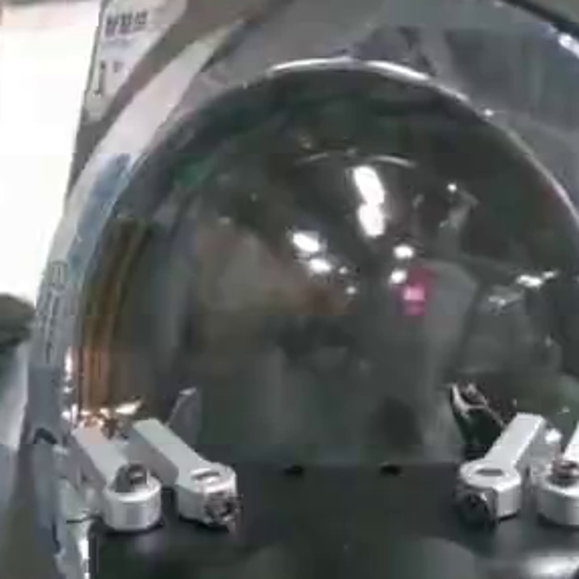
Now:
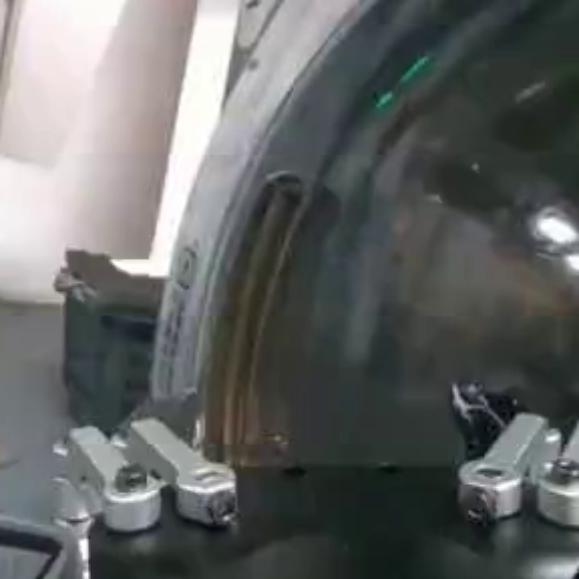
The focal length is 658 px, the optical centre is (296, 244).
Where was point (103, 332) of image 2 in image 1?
out of view
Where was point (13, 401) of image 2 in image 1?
out of view
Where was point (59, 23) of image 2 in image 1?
out of view
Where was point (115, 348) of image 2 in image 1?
out of view
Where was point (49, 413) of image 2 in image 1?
out of view
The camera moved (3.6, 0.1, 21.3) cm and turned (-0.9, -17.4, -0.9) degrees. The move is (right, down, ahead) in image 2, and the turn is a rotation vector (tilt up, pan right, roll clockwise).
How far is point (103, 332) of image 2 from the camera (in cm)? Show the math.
Same point in image 1: out of view, so can't triangulate
Depth ≈ 156.6 cm
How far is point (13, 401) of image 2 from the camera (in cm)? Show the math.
Same point in image 1: out of view, so can't triangulate
Depth ≈ 178.5 cm
